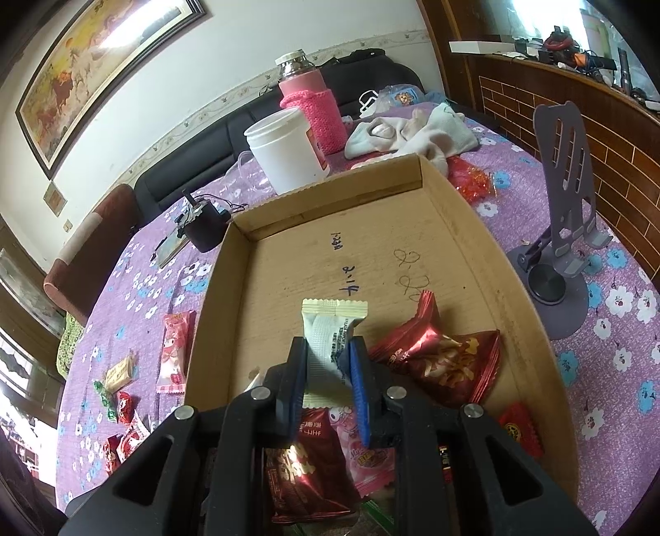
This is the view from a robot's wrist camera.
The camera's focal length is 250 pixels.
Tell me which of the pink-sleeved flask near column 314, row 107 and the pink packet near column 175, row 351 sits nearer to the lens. pink packet
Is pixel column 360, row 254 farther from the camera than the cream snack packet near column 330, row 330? yes
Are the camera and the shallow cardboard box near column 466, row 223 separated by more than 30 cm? no
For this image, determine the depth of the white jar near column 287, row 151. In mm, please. 279
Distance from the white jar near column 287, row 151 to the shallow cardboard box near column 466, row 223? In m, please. 0.224
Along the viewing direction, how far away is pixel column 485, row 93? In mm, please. 718
